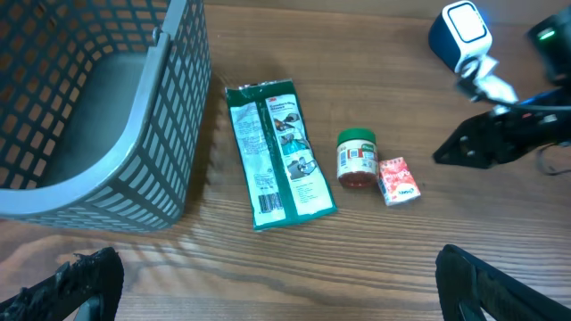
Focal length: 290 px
Query: Quick check: fingertips to the barcode at (x=270, y=201), along the approach axis, how far?
Result: 32.3 centimetres
Query: How much reach is still needed along the approach axis to get level with the teal packet at (x=288, y=187)?
Result: 34.4 centimetres
Query: find the forward offset of the red packet at (x=397, y=184) from the fingertips along the gripper's pointing direction
Result: 34.2 centimetres
Query: Determine if the barcode at (x=270, y=201) is positioned left of the end effector. Write 1 for yes and 0 for no.
Result: 1
